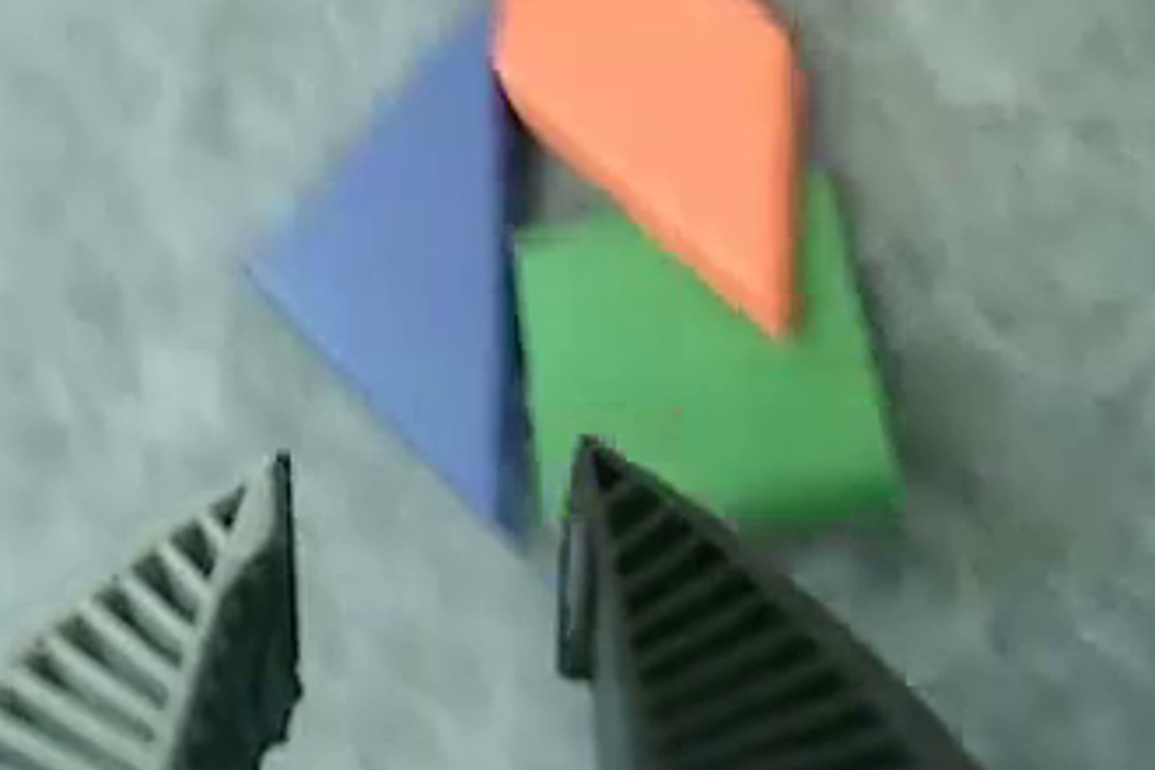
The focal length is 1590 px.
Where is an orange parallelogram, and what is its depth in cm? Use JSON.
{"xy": [652, 92], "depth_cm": 17.1}
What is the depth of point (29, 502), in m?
0.190
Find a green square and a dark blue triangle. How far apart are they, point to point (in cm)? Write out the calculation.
Green square: at (705, 390), depth ≈ 16.0 cm
Dark blue triangle: at (407, 257), depth ≈ 17.8 cm
Offset across the image ≈ 3.3 cm
Depth offset = 17.8 - 16.0 = 1.8 cm
Total distance = √(offset across the image² + depth offset²) = √(3.3² + 1.8²) = 3.8 cm
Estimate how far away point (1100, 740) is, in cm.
14.6
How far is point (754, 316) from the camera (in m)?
0.161
